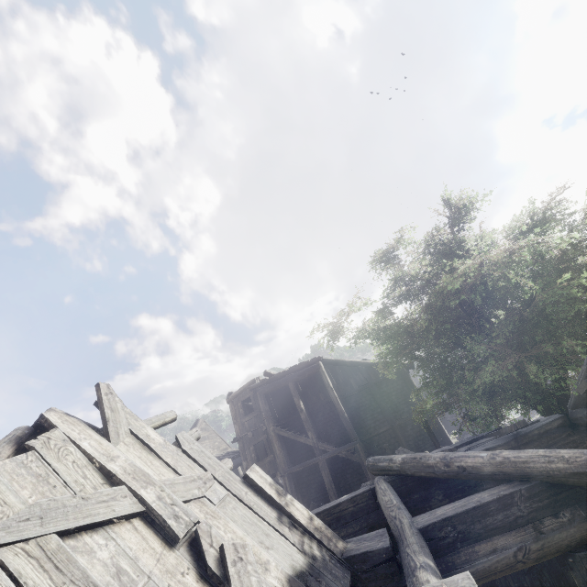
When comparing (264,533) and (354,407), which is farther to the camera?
(354,407)

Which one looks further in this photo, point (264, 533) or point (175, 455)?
point (175, 455)

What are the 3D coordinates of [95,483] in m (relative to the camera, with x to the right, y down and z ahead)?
(-2.31, 2.22, 3.43)

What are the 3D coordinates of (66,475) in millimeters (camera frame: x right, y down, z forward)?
(-2579, 2068, 3334)

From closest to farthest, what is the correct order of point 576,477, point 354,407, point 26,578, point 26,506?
point 26,578 < point 26,506 < point 576,477 < point 354,407

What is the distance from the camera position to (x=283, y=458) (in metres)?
17.9

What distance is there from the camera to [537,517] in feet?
13.7

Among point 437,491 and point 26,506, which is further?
point 437,491

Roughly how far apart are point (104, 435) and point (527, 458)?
627cm

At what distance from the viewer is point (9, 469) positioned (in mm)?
3115

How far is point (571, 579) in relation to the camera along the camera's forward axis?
19.0ft

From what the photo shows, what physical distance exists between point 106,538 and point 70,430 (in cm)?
161

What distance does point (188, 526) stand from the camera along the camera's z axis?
3402mm

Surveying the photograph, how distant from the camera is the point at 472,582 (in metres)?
2.83

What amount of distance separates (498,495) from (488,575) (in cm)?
99

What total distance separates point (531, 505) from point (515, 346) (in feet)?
17.8

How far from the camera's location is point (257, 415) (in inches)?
765

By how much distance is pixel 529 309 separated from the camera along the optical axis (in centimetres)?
802

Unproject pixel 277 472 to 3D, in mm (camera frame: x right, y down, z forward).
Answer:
(-955, 10672, 17469)

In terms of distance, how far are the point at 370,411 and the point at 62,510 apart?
64.1 ft

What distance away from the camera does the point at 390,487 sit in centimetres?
609

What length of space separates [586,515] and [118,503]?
6087 mm

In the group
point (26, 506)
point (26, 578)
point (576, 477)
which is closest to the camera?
point (26, 578)
